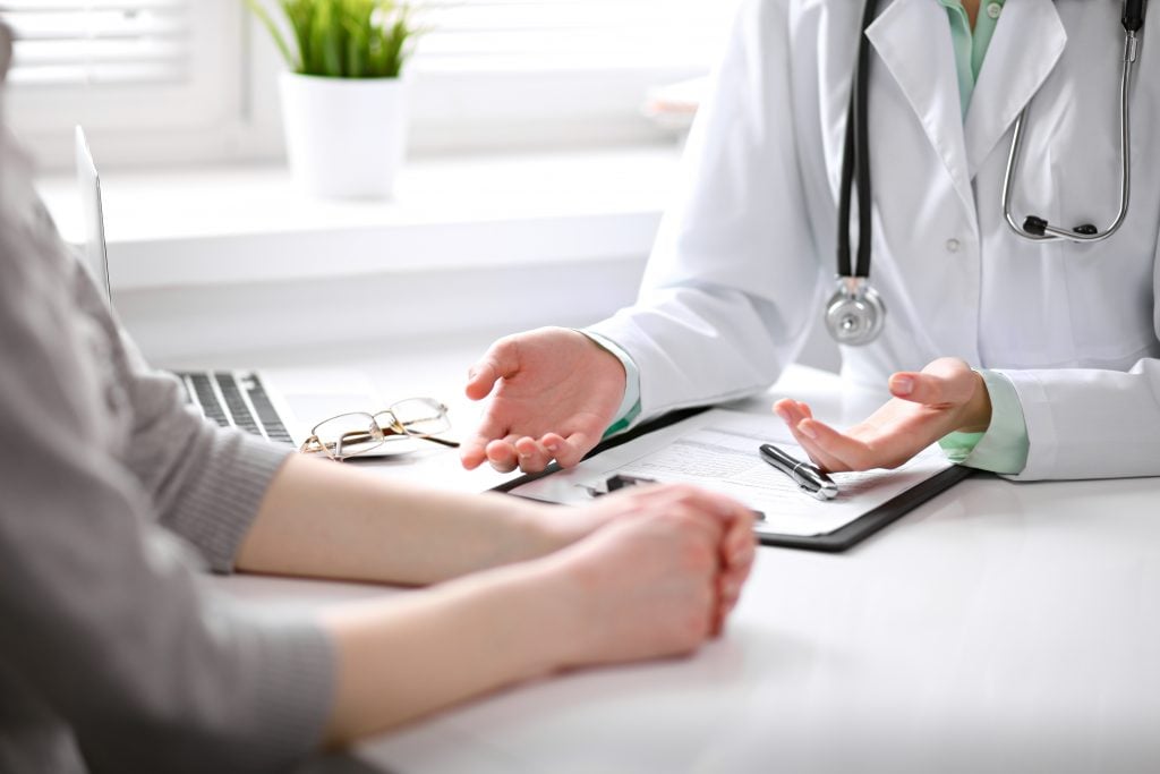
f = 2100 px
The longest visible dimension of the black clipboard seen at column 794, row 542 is 0.29 m.
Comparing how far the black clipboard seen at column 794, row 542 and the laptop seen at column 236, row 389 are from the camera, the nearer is the black clipboard.
